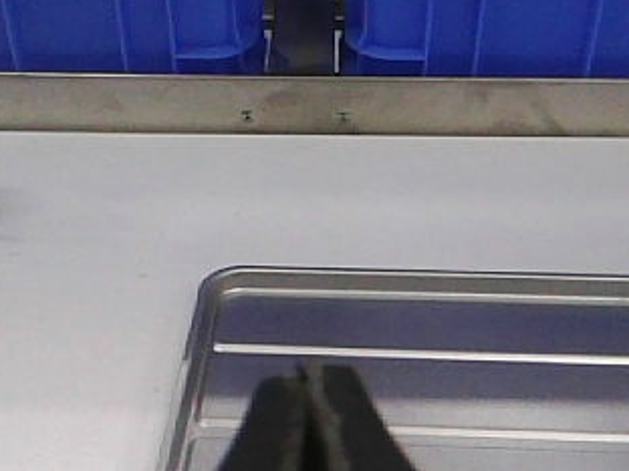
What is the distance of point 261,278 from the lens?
0.444m

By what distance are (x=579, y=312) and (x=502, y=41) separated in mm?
191

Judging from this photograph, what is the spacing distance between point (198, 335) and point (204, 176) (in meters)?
0.149

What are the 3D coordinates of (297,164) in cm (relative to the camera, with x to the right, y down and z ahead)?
(-1.0, -4.0, 55.1)

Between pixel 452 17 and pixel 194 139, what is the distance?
0.163m

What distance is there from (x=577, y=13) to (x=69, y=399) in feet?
1.122

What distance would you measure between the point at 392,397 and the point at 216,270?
0.107 m

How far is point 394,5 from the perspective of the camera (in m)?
0.547

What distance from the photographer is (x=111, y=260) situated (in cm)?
46.9

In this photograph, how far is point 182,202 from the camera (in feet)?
1.688

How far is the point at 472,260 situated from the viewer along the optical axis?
0.470m

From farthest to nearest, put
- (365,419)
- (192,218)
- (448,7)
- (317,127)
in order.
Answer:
1. (317,127)
2. (448,7)
3. (192,218)
4. (365,419)

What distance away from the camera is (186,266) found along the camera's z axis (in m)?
0.464

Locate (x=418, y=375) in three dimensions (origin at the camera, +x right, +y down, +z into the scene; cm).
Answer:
(4.1, 5.5, 39.5)

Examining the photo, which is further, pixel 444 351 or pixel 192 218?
pixel 192 218

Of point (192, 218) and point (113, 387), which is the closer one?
point (113, 387)

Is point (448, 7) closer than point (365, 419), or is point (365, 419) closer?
point (365, 419)

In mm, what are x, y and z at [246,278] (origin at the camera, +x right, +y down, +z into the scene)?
(-30, 19, 443)

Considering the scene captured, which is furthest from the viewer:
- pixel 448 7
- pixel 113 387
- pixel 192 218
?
pixel 448 7

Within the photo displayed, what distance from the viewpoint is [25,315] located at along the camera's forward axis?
1.414 feet

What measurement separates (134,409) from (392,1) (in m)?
0.280

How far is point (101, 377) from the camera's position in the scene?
396 mm

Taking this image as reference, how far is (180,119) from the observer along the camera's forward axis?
1.904 ft
